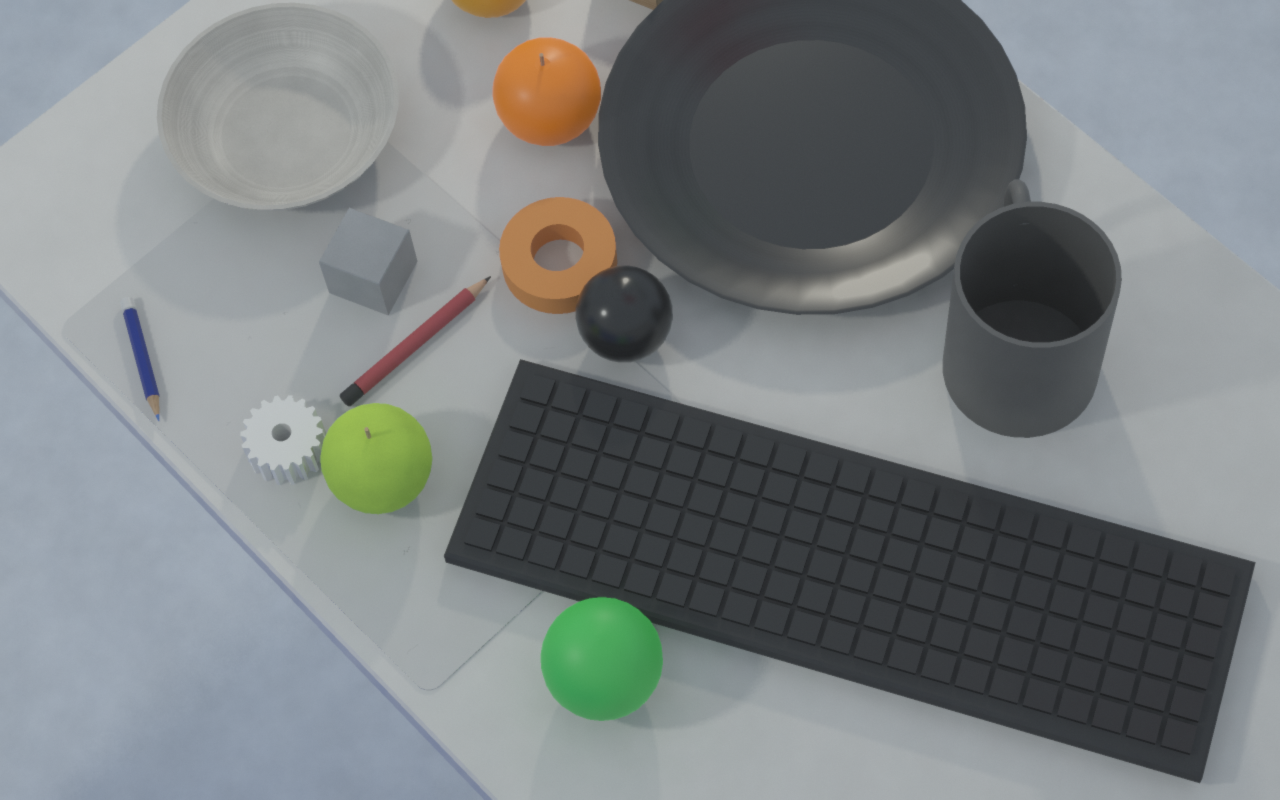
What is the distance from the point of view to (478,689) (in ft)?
4.693

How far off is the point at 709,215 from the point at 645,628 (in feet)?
0.946

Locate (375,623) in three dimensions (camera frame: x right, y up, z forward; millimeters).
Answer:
(-149, -126, 1449)

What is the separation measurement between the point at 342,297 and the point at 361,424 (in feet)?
0.415

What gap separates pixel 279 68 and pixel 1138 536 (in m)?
0.603

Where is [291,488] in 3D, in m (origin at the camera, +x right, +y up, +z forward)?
(-0.202, -0.051, 1.488)

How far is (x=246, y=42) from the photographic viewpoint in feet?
5.252

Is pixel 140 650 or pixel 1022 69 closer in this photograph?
pixel 140 650

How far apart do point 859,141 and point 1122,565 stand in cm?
31.7

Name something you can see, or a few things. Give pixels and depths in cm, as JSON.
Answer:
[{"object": "ball", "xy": [624, 314], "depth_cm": 146.6}, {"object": "bowl", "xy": [277, 106], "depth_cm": 159.8}]

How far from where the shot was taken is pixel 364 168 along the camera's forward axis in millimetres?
1539

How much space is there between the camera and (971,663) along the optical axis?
55.26 inches

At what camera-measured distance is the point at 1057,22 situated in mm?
2654

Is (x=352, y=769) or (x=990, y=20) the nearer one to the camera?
(x=352, y=769)

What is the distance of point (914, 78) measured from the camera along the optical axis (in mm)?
1584

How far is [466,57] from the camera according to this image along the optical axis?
1.613 meters

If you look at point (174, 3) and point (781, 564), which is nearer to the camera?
point (781, 564)

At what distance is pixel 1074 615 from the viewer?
141.3cm
